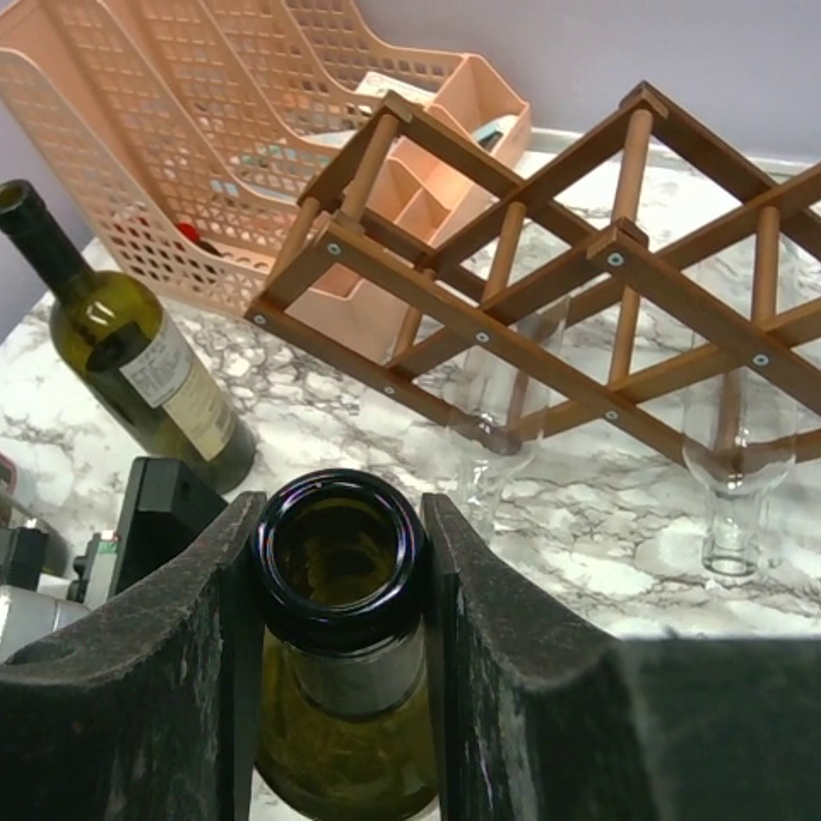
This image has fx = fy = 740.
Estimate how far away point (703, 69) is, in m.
0.65
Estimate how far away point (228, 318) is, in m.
0.73
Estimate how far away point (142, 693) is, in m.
0.07
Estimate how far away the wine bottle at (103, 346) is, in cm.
48.2
